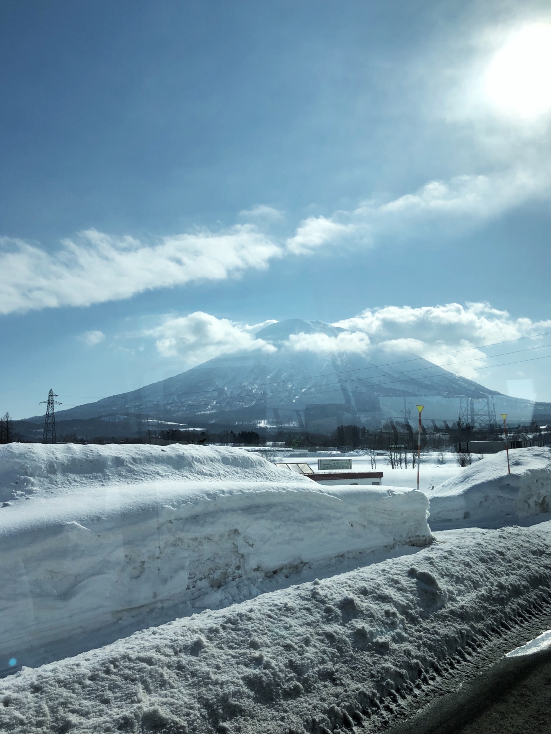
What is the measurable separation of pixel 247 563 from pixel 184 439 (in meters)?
34.6

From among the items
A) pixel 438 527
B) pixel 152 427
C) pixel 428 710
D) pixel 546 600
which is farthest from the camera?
pixel 152 427

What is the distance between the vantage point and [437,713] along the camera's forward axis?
3641 mm

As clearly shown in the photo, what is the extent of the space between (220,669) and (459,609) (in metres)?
3.02

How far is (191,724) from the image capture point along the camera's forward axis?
328cm

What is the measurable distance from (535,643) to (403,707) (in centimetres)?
210

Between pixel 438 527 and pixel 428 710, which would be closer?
pixel 428 710

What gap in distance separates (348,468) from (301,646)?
16709 mm

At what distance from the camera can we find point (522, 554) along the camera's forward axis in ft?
23.8

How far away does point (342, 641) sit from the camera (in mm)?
4359

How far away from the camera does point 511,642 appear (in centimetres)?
489

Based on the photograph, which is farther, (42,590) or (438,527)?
(438,527)

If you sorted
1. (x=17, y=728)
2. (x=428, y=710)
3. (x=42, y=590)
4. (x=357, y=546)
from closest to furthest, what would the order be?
(x=17, y=728) < (x=428, y=710) < (x=42, y=590) < (x=357, y=546)

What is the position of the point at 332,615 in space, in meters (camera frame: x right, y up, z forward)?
(0.61, -2.63, 4.75)

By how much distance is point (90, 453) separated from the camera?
21.5ft

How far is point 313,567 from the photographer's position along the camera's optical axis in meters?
6.59

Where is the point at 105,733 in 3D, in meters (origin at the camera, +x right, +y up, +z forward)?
(-1.17, -2.53, 3.10)

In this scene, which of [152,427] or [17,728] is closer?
[17,728]

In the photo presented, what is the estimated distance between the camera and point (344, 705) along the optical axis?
3.65 meters

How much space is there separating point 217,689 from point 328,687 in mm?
943

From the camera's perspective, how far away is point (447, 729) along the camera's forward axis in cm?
343

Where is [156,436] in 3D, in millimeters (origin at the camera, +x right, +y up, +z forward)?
(-12142, -7113, 45750)

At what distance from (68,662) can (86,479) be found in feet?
8.51
